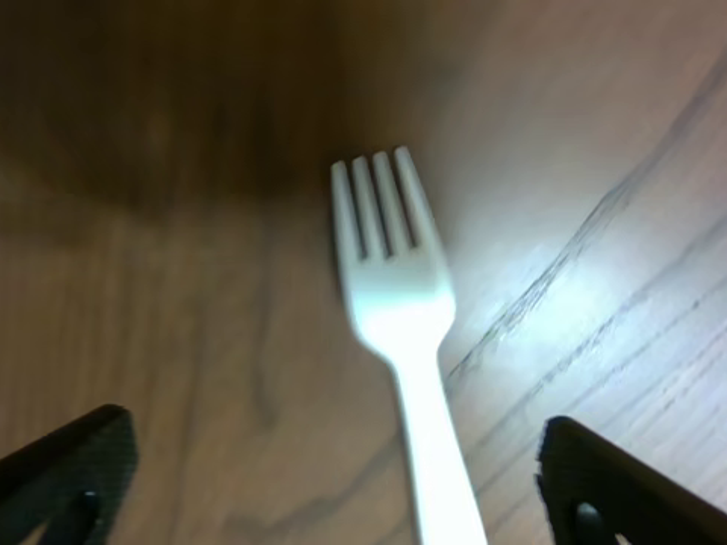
1. For this image, determine the depth of the spot at (x=453, y=353).
About 0.14 m
2. Depth estimate for the spot at (x=568, y=303), please.
About 0.14 m
3. What distance is the spot at (x=193, y=488) from the camera at?
About 0.16 m
4. distance from camera to the spot at (x=579, y=385)?
About 0.15 m
5. What distance separates the spot at (x=471, y=379) from the camera?
About 0.15 m
6. Estimate the distance between the camera and the spot at (x=202, y=520).
About 0.17 m
7. Camera-to-spot at (x=594, y=259) range?
About 0.13 m
8. I'd like to know the distance between the spot at (x=471, y=379) and the spot at (x=193, y=488).
About 0.10 m
